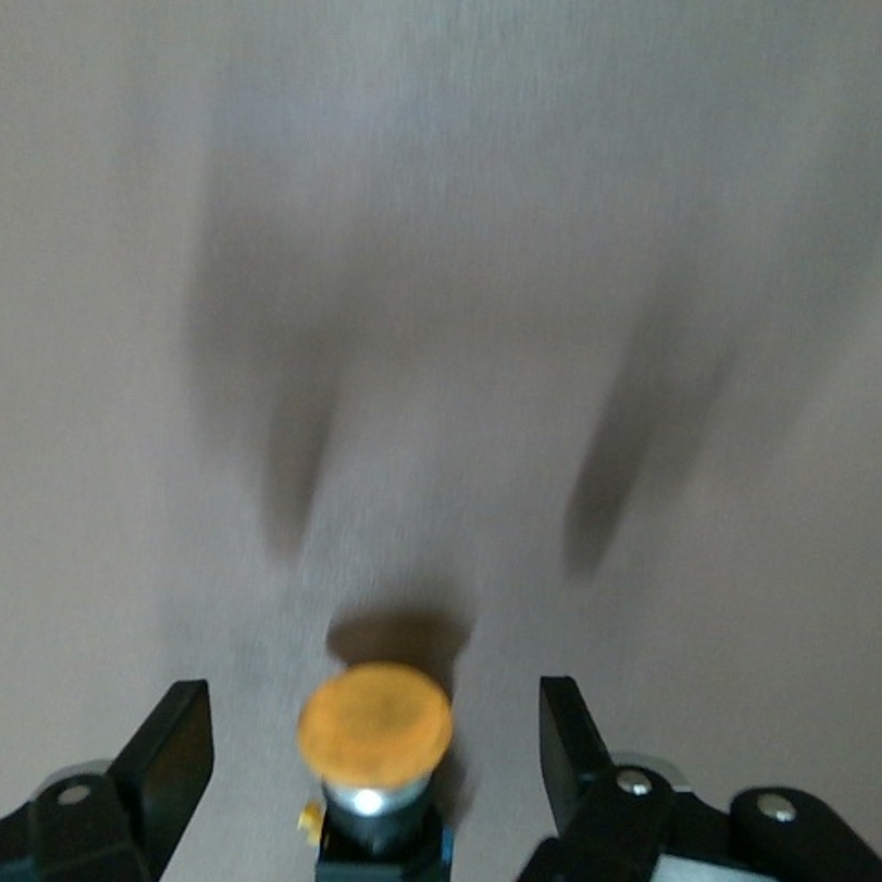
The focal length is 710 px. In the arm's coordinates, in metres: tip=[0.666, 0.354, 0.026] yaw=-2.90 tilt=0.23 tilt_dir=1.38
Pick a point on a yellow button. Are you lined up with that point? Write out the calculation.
Yellow button: at (377, 724)
Spot straight below the gripper: (390, 632)
Offset right in the picture ≈ -0.001 m
Offset up in the picture ≈ -0.011 m
Picture right, in the arm's axes = (cos(yaw), sin(yaw)) = (cos(-2.90), sin(-2.90)) = (-0.971, -0.239)
Picture up, in the arm's axes = (-sin(yaw), cos(yaw)) = (0.239, -0.971)
Move = offset right · picture right + offset up · picture up = -0.001 · (-0.971, -0.239) + (-0.011) · (0.239, -0.971) = (-0.002, 0.011) m
Goal = tip + move = (0.666, 0.354) + (-0.002, 0.011) = (0.664, 0.365) m
Distance to move = √((-0.002)² + 0.011²) = 0.011 m
Lined up (within 0.02 m)? 0.011 < 0.02, so yes
